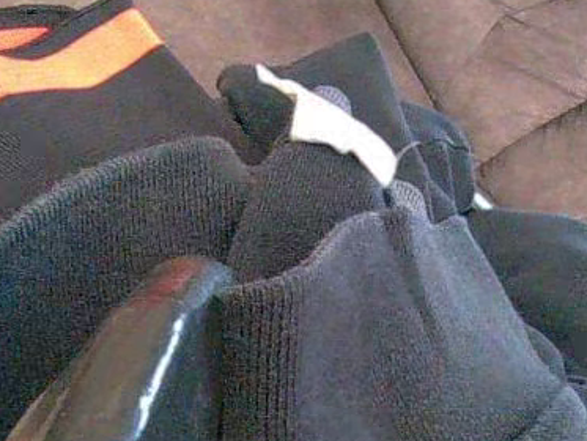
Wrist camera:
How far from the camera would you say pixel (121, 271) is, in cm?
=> 10.5 cm
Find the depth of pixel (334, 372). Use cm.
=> 9.5 cm
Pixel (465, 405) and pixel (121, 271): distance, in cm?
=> 6.1 cm
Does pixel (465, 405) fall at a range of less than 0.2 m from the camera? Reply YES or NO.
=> YES
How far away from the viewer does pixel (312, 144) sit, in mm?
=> 129 mm
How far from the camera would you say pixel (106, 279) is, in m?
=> 0.103 m
